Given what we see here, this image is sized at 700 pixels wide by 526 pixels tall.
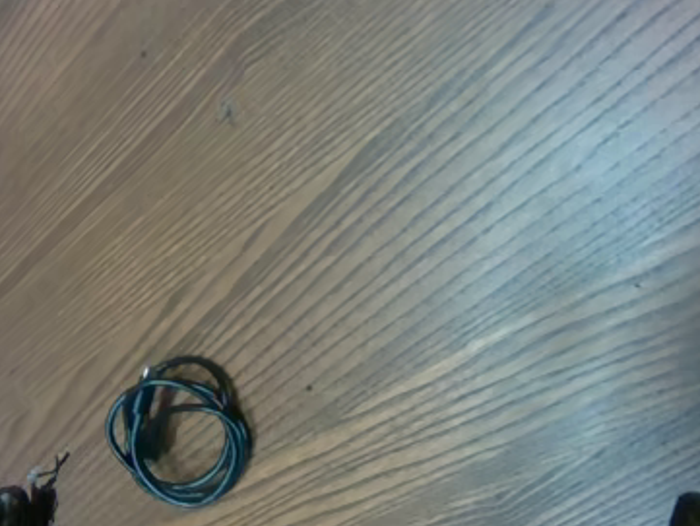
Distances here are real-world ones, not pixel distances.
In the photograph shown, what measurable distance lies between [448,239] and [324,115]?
99mm

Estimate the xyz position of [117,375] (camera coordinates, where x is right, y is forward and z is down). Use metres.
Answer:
(-0.157, 0.423, 0.076)

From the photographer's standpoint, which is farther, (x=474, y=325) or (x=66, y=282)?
(x=66, y=282)

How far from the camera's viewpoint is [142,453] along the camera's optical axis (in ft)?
1.280

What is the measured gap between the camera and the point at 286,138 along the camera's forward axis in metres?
0.362

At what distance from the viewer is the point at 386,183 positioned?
1.101 feet

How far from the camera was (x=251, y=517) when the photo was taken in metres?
0.378

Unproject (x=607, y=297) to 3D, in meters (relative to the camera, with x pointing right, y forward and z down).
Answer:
(0.120, 0.288, 0.016)

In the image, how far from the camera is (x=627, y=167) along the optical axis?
0.284 metres

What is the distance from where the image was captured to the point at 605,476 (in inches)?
11.41

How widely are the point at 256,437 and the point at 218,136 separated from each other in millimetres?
182

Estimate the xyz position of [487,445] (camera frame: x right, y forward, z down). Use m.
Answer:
(0.070, 0.314, 0.093)

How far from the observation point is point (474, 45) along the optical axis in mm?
314

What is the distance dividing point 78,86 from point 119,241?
0.360 ft

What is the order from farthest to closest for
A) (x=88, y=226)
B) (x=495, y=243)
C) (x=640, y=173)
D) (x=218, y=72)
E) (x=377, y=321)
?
(x=88, y=226) > (x=218, y=72) > (x=377, y=321) > (x=495, y=243) > (x=640, y=173)

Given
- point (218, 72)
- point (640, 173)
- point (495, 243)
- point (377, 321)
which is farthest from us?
point (218, 72)

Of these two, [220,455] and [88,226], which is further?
[88,226]

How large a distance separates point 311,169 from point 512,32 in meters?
0.126

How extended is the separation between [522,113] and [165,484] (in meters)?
0.293

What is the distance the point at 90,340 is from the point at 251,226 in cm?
15.4

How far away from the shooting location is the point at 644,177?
0.923 feet

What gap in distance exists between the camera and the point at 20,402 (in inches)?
18.34

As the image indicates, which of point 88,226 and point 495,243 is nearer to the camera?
point 495,243
